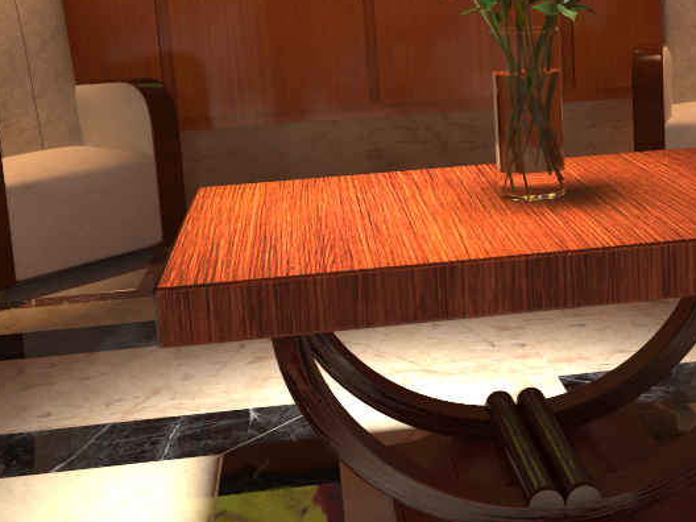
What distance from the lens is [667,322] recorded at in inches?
89.2

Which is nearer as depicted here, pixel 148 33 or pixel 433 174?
pixel 433 174

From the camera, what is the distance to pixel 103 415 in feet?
8.78

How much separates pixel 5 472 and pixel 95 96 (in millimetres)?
1921

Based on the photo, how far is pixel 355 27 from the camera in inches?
180

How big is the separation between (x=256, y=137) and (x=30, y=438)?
2.29 m

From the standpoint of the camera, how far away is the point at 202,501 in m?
2.22

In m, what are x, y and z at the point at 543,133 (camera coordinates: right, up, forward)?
(0.33, 0.21, 1.93)

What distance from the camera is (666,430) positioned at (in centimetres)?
232

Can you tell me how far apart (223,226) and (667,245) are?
2.42 feet

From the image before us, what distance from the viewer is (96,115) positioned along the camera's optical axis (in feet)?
13.4

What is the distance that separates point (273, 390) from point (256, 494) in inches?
20.5

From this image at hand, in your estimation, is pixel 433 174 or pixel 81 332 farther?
pixel 81 332

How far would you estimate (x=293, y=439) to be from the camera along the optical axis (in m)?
2.45

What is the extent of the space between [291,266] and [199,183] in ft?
10.2

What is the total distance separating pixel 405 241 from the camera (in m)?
1.76

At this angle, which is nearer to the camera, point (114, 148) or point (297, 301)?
point (297, 301)

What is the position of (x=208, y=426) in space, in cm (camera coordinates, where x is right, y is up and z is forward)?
(-29, -34, 256)

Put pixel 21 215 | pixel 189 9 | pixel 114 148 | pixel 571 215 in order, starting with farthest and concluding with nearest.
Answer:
pixel 189 9 → pixel 114 148 → pixel 21 215 → pixel 571 215

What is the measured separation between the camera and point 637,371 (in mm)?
2226

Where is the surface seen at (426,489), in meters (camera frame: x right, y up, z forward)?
(0.12, -0.35, 1.87)

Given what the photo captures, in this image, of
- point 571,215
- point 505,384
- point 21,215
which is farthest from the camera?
point 21,215

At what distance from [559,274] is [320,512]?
2.40 ft
